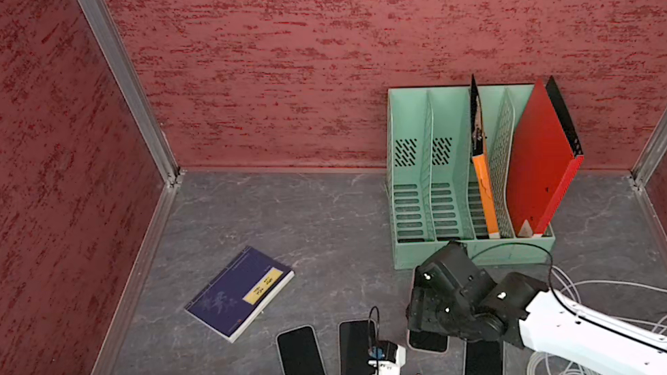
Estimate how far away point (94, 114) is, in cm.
95.2
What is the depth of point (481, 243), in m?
0.999
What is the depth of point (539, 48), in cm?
100.6
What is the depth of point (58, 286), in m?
0.849
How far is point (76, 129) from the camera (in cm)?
89.8
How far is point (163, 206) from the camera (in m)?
1.223
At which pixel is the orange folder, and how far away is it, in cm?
(477, 123), 90.1 cm
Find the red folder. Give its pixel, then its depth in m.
(538, 157), 0.999 m
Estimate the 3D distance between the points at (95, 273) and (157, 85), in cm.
42.0
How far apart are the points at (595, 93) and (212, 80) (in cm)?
84.3
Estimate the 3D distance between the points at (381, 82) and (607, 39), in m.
0.467
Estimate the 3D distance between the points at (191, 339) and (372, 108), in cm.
61.7
